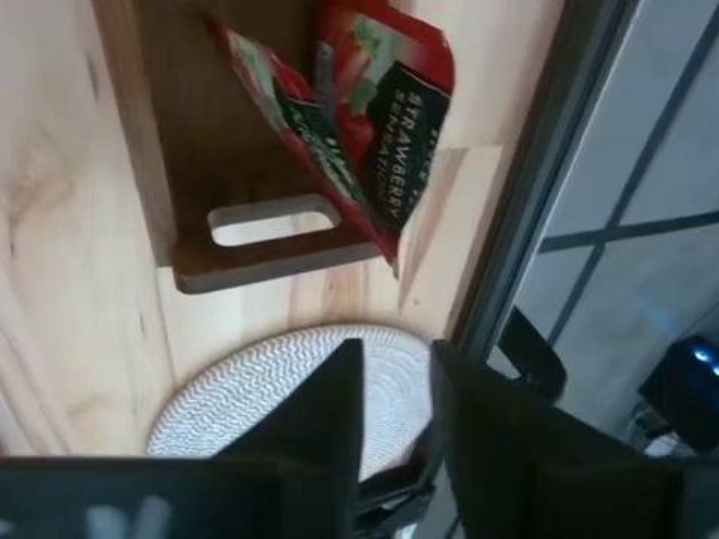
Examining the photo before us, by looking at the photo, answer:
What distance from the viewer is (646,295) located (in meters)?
2.248

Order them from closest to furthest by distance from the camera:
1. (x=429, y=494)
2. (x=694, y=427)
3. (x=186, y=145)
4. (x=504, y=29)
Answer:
(x=186, y=145), (x=504, y=29), (x=429, y=494), (x=694, y=427)

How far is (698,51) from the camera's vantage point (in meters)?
1.409

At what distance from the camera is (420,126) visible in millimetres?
119

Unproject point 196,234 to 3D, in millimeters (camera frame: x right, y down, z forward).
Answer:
(-50, -11, 149)

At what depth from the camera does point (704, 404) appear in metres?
2.696

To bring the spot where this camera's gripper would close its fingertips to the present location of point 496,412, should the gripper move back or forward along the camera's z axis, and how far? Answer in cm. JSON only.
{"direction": "back", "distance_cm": 3.8}

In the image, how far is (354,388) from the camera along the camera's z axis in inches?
3.14

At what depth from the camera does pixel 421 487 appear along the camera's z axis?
43.8 centimetres

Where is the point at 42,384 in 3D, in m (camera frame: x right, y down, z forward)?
(-0.147, 0.053, 0.221)

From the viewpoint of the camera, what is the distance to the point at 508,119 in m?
0.234

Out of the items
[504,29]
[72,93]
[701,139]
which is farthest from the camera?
[701,139]

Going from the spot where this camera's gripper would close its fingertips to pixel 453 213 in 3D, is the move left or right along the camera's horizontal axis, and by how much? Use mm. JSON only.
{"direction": "right", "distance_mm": 41}

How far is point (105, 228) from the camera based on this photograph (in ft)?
0.611

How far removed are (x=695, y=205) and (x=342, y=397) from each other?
230.9cm

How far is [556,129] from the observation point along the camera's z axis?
0.748 ft

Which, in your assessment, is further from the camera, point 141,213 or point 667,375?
point 667,375

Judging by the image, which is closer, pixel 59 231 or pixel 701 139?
pixel 59 231

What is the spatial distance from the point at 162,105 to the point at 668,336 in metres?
3.103

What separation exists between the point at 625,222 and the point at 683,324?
1.251 m

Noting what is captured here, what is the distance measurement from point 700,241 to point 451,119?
7.867 ft

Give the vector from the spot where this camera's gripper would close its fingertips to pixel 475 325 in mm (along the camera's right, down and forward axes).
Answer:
(64, 16, 199)

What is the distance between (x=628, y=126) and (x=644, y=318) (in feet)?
4.194

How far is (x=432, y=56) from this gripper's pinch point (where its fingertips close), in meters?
0.069

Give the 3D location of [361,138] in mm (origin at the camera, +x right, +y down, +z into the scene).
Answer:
(1, -37, 137)

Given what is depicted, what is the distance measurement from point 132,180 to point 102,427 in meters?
0.148
